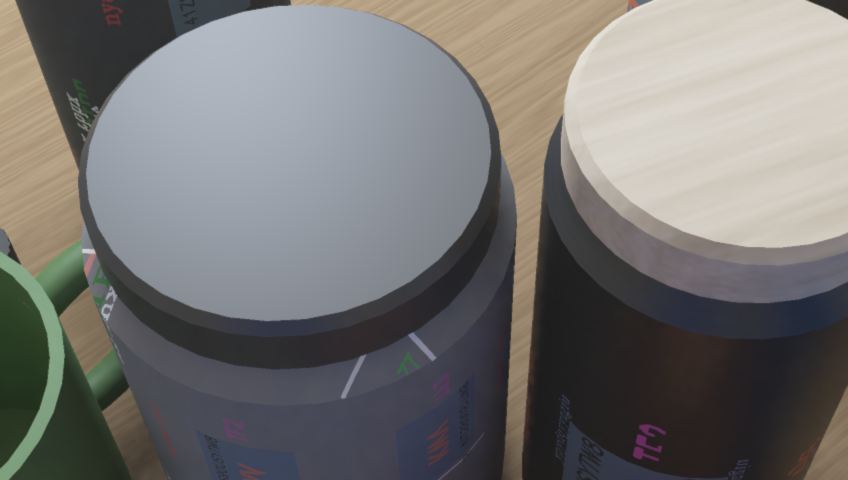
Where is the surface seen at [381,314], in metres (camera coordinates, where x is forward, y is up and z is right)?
(0.234, -0.013, -0.007)

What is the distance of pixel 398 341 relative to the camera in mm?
246

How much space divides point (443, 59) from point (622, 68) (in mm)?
42

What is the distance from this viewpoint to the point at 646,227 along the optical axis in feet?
0.717

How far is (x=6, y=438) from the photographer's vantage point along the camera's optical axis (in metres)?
0.356

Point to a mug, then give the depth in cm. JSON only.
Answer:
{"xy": [68, 399], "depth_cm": 28.3}

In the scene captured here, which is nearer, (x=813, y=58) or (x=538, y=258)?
(x=813, y=58)

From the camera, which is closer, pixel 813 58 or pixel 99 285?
pixel 813 58

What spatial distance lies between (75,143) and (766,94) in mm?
194

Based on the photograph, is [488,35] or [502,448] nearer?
[502,448]

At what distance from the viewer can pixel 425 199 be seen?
0.245 metres

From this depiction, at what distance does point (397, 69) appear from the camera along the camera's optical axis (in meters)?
0.263

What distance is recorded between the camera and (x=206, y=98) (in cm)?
26.0

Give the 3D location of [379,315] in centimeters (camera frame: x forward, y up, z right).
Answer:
(23.3, -1.3, -0.8)

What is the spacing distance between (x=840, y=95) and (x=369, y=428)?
10.4 cm

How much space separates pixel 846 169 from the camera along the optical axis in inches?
8.76

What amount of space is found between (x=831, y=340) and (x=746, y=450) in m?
0.037

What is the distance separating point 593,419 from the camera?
270mm
